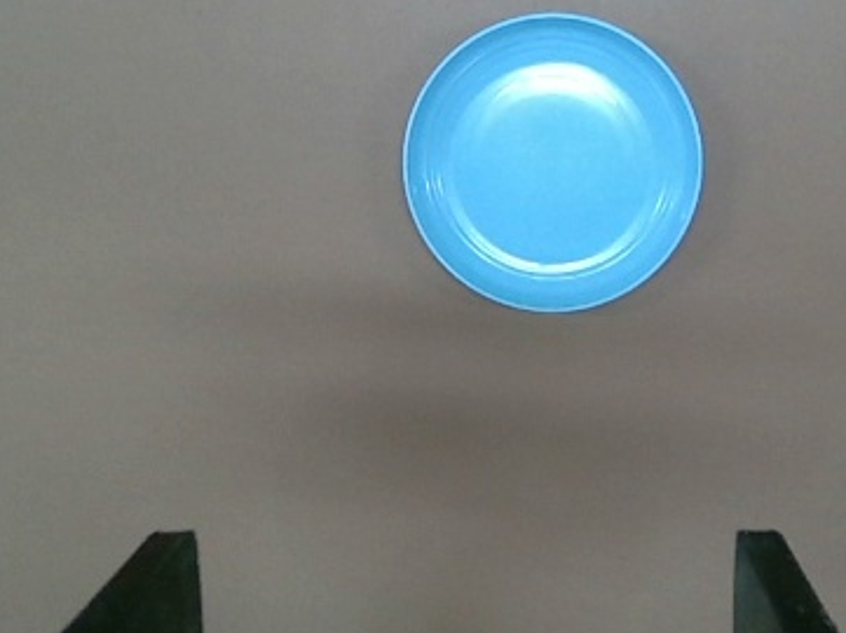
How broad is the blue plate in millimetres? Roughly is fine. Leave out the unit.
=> 196
